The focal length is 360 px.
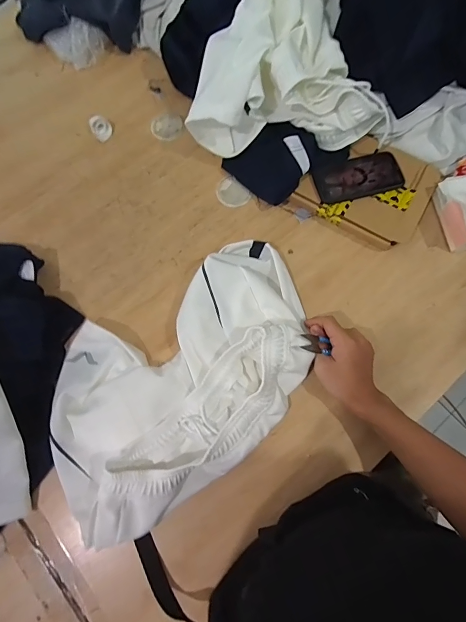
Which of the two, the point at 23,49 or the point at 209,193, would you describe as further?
the point at 23,49

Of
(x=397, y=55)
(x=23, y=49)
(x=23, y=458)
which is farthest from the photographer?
(x=23, y=49)

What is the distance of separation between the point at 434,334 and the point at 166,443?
463 mm

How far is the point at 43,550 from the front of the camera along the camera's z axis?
517mm

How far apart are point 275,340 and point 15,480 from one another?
1.390ft

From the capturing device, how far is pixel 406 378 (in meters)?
0.56

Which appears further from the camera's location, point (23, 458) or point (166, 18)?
point (166, 18)

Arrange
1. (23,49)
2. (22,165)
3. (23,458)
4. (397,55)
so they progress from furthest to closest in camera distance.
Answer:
(23,49), (22,165), (397,55), (23,458)

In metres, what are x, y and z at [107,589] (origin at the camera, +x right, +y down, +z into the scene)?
(-0.179, 0.399, 0.511)

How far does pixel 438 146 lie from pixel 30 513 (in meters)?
0.90

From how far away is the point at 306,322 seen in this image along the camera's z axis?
589 millimetres

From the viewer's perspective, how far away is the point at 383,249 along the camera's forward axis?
62.1 centimetres

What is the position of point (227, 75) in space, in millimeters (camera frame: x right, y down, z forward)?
(-8, -380, 577)

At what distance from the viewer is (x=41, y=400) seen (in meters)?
0.53

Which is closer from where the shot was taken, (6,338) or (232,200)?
(6,338)

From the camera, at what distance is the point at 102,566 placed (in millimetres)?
523

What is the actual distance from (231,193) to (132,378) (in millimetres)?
381

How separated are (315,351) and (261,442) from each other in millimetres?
166

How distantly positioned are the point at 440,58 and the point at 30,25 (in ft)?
2.69

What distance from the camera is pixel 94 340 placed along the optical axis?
57.4cm

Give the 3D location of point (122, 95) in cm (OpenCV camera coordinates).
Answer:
(-23.1, -45.2, 74.7)

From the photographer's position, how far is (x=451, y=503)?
0.43 m

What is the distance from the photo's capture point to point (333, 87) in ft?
1.84
